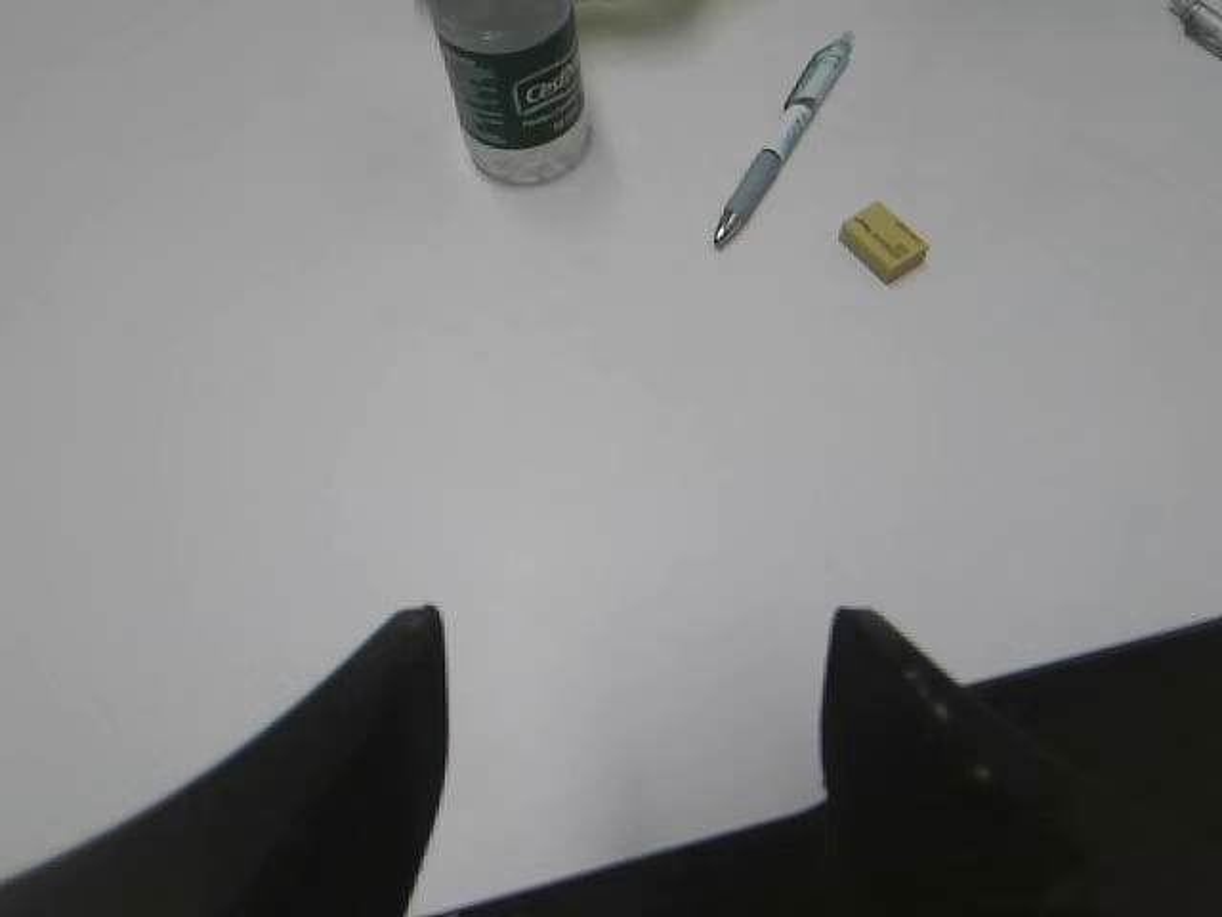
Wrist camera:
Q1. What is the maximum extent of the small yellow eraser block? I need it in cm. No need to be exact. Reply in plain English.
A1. 3 centimeters.

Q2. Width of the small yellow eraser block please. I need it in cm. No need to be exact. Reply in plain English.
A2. About 2 centimeters, judging by the image.

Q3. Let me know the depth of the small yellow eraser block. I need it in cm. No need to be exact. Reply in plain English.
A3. Depth: 40 centimeters.

